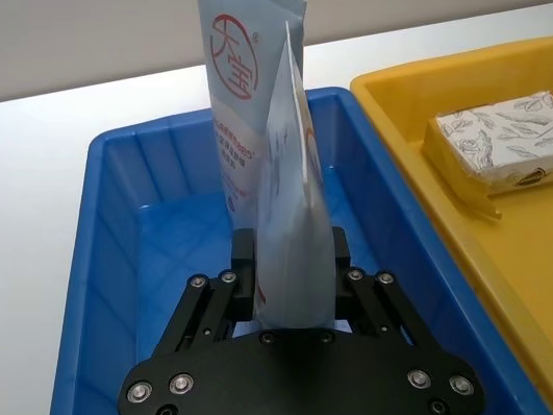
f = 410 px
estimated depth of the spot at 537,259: 26.1 cm.
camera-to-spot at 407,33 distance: 47.8 cm.
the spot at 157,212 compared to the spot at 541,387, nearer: The spot at 541,387.
